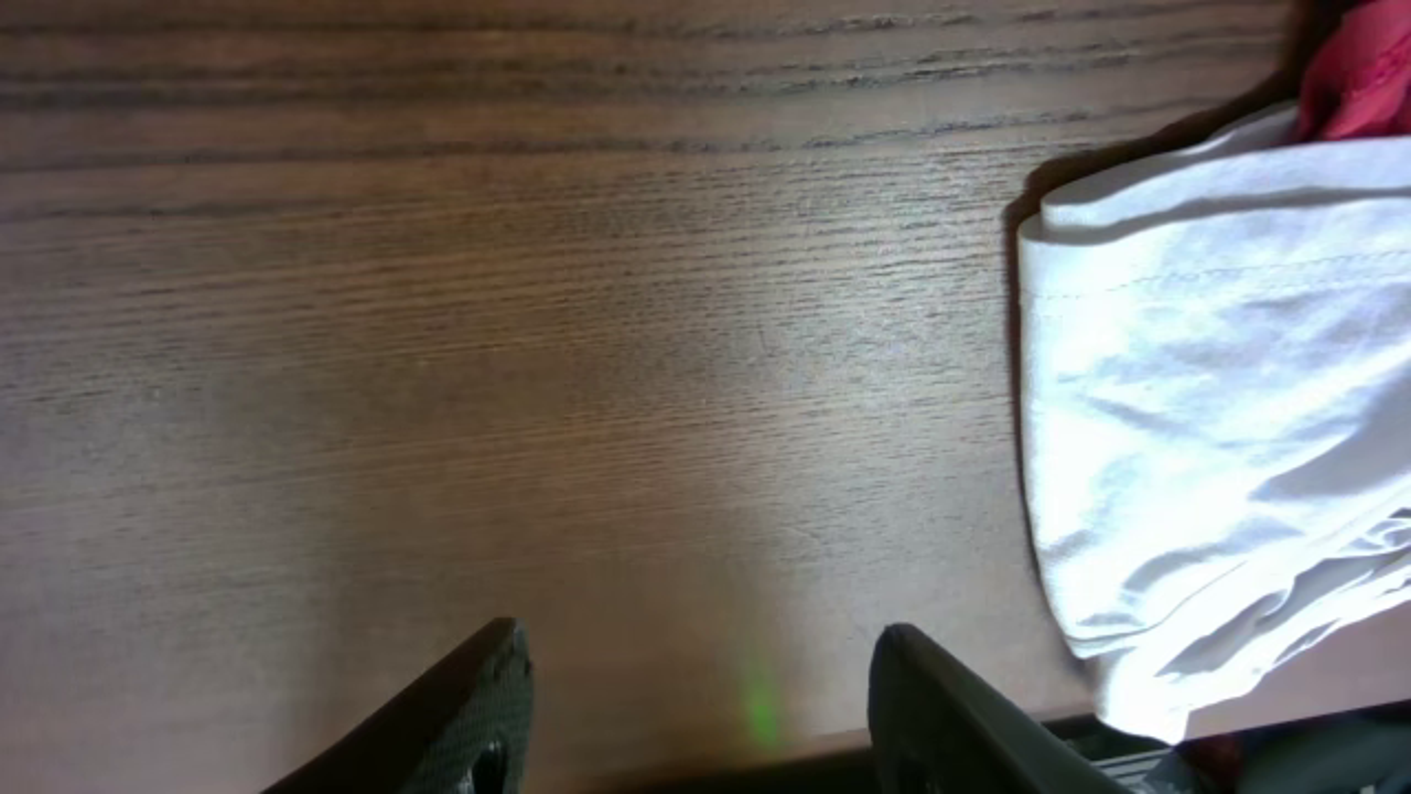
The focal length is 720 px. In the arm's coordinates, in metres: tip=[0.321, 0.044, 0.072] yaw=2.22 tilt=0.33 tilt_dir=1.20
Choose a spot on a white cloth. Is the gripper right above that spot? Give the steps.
White cloth: pixel (1218, 256)
Spot straight below the gripper: (636, 313)
Offset right in the image: about 0.125 m
Offset up in the image: about 0.011 m
Image right, in the arm's axes = (cos(yaw), sin(yaw)) = (cos(2.22), sin(2.22)) = (-0.605, 0.797)
Image up, in the arm's axes = (-sin(yaw), cos(yaw)) = (-0.797, -0.605)
Move = offset right * image right + offset up * image up = 0.125 * (-0.605, 0.797) + 0.011 * (-0.797, -0.605) = (-0.084, 0.093) m
Goal = tip + move = (0.321, 0.044) + (-0.084, 0.093) = (0.237, 0.137) m
Length of the move = sqrt((-0.084)^2 + 0.093^2) = 0.125 m
Lined up (within 0.02 m)? 0.125 >= 0.02, so no
